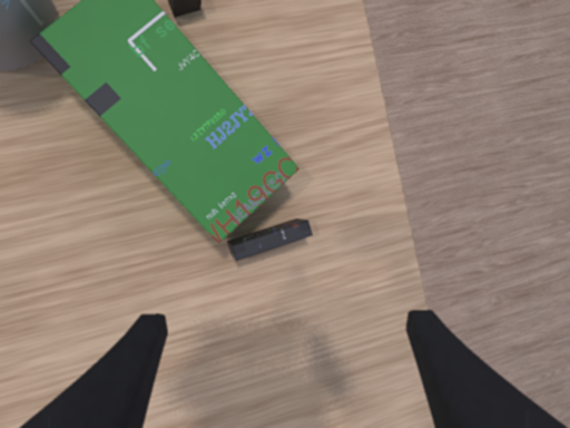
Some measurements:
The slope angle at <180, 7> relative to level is 90°.
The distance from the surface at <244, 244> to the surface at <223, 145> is 6.7cm.
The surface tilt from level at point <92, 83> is 0°.
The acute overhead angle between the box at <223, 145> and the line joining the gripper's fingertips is 49°.
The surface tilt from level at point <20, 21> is 90°.
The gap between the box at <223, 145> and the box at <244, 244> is 0.9cm.
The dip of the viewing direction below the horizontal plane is 78°.
